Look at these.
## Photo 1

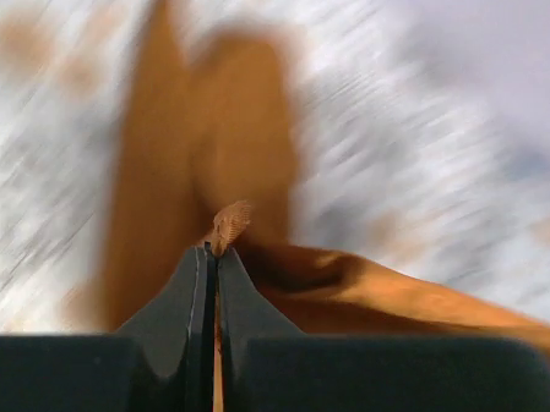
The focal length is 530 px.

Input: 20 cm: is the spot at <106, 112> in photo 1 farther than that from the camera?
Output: Yep.
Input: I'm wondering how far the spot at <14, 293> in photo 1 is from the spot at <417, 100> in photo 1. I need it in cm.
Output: 39.9
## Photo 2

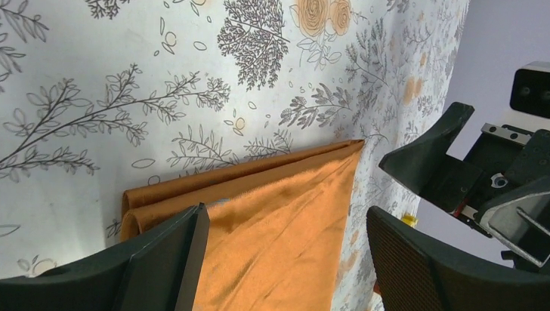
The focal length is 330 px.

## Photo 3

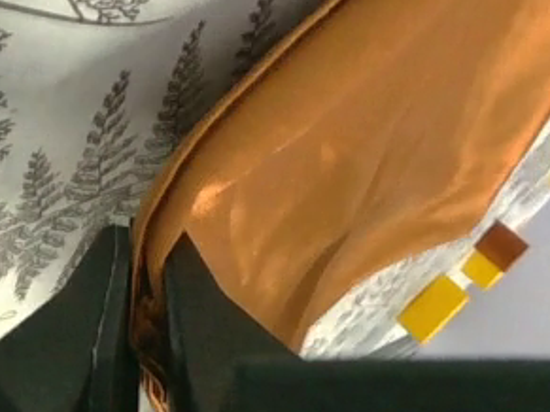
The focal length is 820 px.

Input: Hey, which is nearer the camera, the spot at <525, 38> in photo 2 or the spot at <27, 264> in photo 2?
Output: spot at <27, 264> in photo 2
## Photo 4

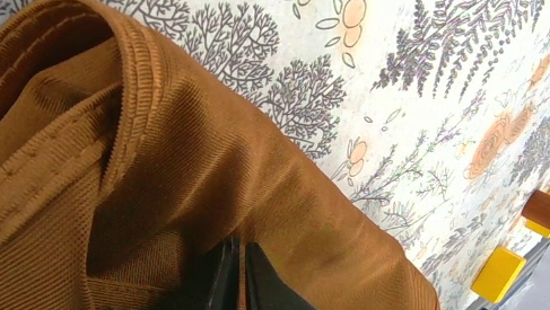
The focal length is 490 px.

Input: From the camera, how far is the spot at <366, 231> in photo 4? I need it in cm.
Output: 19.5
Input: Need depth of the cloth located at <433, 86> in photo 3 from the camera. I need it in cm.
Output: 20.9
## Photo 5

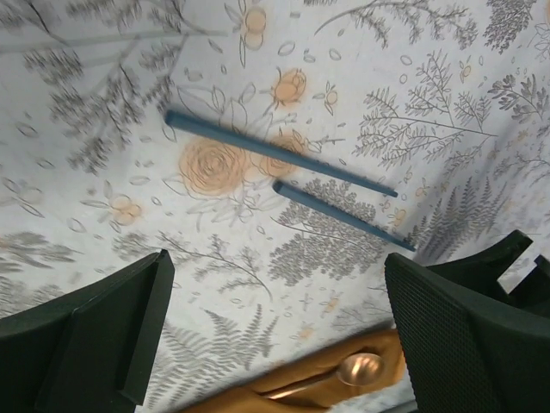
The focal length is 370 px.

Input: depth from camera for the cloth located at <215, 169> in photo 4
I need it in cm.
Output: 11.2
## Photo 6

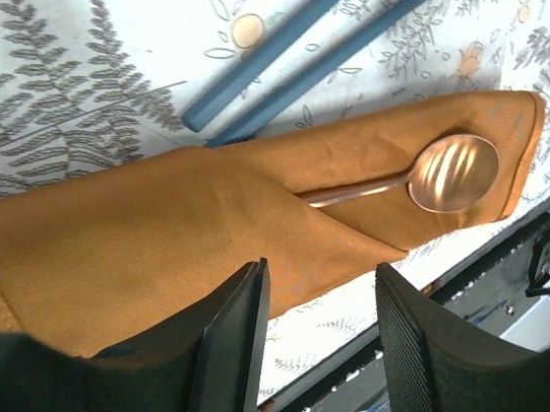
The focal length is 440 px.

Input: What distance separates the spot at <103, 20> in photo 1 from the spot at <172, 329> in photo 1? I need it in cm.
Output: 30.9
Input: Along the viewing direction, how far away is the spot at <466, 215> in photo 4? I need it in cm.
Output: 34.5
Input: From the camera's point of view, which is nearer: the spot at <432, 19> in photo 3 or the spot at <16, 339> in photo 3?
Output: spot at <16, 339> in photo 3
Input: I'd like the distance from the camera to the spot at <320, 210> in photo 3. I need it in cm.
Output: 20.1
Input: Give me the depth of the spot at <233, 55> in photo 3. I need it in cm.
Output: 16.6
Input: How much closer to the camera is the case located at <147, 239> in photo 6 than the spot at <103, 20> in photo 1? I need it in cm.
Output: 19.0
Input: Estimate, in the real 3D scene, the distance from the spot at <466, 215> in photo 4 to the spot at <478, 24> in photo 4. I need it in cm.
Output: 16.8
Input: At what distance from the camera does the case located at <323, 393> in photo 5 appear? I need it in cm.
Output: 38.4
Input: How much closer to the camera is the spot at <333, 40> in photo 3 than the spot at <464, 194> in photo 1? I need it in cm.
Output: 40.7
